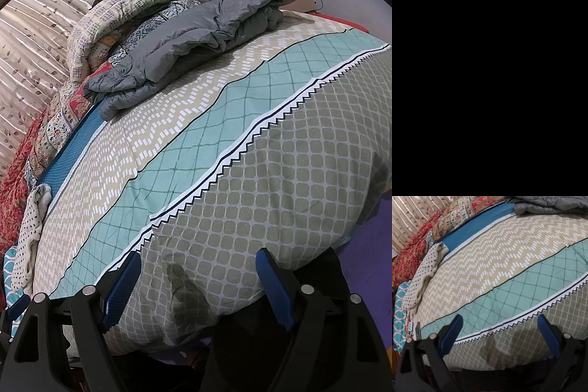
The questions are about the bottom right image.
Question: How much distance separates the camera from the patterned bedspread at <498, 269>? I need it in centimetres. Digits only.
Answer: 23.3

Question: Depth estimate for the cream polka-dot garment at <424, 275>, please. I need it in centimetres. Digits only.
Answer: 40.1

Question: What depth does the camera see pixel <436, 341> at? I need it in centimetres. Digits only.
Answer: 6.8

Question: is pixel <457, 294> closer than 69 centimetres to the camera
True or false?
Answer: true

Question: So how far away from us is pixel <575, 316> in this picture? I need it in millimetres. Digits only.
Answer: 111

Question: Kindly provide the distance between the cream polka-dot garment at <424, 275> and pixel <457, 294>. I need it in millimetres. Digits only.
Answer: 274

